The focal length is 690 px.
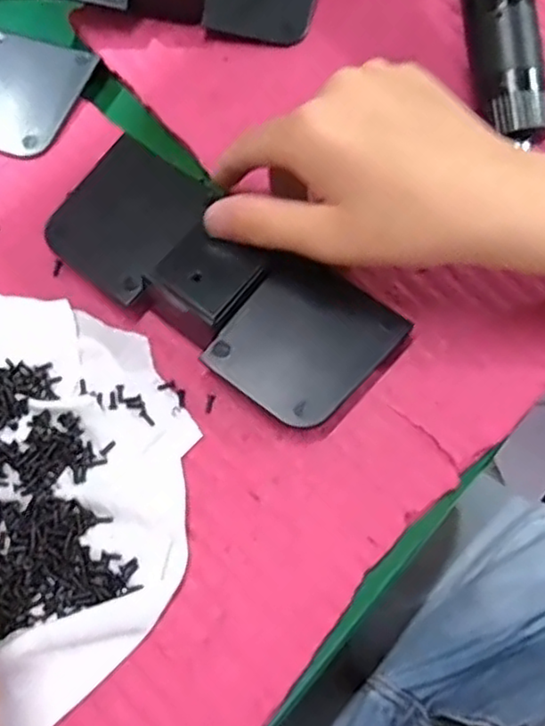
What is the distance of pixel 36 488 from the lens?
11.16 inches

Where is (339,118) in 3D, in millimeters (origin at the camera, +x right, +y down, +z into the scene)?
(24, -90, 253)

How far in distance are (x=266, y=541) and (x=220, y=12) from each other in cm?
28.0

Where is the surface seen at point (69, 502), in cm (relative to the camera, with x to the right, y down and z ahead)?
(-8.4, 5.8, 28.2)

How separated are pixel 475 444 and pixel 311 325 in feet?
0.28

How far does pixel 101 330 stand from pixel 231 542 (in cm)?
11.1

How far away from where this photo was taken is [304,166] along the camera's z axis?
0.871ft

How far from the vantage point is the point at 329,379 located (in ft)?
0.96

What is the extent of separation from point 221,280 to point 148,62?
0.16m

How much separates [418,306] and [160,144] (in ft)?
0.52

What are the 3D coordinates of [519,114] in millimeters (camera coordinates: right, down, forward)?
(118, -119, 337)

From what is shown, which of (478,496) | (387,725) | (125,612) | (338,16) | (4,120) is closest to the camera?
(125,612)

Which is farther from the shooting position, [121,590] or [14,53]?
[14,53]

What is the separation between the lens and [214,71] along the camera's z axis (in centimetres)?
37.3

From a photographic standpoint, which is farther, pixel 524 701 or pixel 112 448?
pixel 524 701

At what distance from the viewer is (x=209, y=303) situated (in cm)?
29.0

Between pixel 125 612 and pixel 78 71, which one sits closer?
pixel 125 612

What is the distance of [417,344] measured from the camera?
32.0 centimetres

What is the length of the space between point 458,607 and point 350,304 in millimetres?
265

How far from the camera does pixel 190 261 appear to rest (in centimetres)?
29.7

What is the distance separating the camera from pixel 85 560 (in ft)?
0.90

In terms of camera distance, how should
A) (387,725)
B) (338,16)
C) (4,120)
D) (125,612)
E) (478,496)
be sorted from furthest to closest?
1. (478,496)
2. (387,725)
3. (338,16)
4. (4,120)
5. (125,612)

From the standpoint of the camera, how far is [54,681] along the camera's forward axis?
26.0 centimetres
